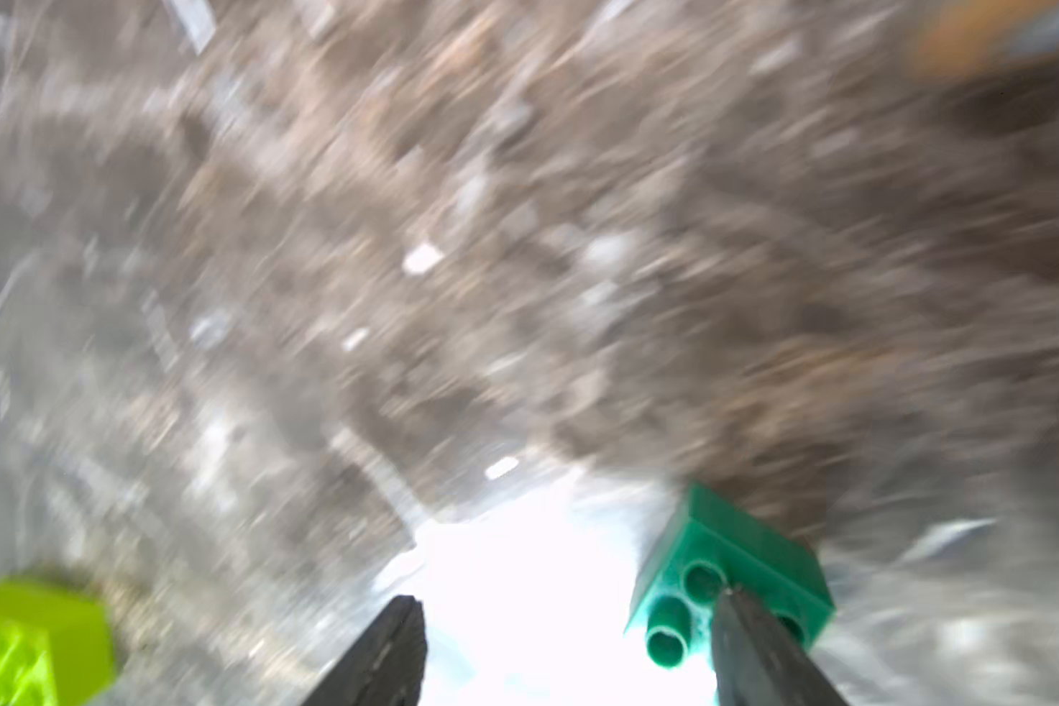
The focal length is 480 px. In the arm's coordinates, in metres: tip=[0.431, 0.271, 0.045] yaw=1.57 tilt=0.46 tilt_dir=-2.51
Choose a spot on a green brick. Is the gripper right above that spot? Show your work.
Green brick: at (19, 640)
Spot straight below the gripper: (608, 541)
Error right in the picture ≈ -0.210 m
Error up in the picture ≈ -0.056 m
Picture right, in the arm's axes = (cos(yaw), sin(yaw)) = (cos(1.57), sin(1.57)) = (0.001, 1.000)
Picture up, in the arm's axes = (-sin(yaw), cos(yaw)) = (-1.000, 0.001)
Move = error right * picture right + error up * picture up = -0.210 * (0.001, 1.000) + (-0.056) * (-1.000, 0.001) = (0.056, -0.210) m
New position = tip + move = (0.431, 0.271) + (0.056, -0.210) = (0.487, 0.061) m
Length of the move = sqrt(0.056^2 + (-0.210)^2) = 0.217 m
Lined up (within 0.02 m)? 0.217 >= 0.02, so no
